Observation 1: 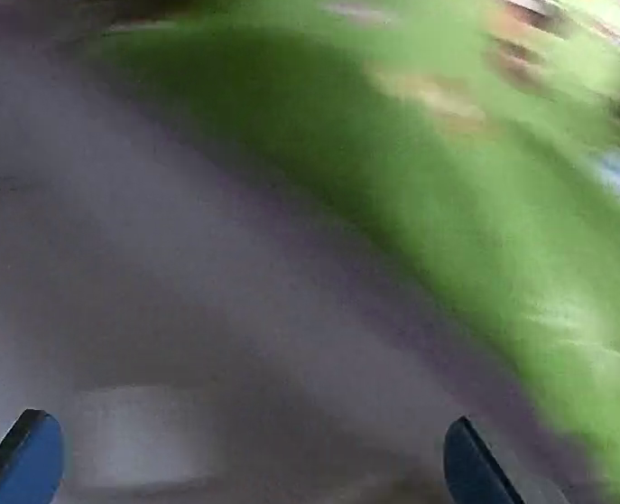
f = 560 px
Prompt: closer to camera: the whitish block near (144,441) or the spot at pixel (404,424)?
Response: The spot at pixel (404,424).

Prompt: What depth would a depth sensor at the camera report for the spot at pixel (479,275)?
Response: 0.166 m.

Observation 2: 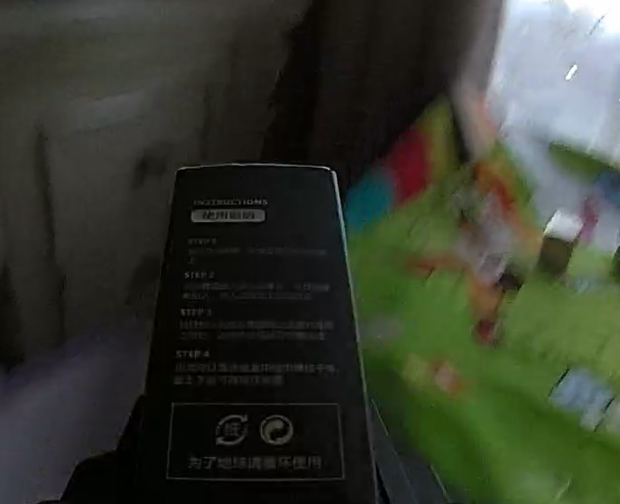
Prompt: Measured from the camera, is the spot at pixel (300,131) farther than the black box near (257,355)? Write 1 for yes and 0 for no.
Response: 1

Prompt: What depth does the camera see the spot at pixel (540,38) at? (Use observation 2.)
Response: 0.741 m.

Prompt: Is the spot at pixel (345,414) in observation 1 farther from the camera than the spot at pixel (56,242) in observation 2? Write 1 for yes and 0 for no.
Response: 0

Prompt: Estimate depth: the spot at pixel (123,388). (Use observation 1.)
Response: 0.229 m.

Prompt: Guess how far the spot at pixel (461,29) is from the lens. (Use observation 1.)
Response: 0.248 m.

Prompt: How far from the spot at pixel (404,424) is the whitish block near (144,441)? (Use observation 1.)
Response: 0.109 m.

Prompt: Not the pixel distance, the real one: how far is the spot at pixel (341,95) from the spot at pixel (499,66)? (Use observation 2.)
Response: 0.324 m.

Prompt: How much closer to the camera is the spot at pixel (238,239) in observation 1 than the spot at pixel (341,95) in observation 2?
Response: 0.430 m.

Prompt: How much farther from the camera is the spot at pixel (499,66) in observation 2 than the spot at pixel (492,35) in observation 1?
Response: 0.512 m.

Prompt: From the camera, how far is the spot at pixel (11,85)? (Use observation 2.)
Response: 0.337 m.

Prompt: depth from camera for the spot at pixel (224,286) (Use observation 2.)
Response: 0.107 m.

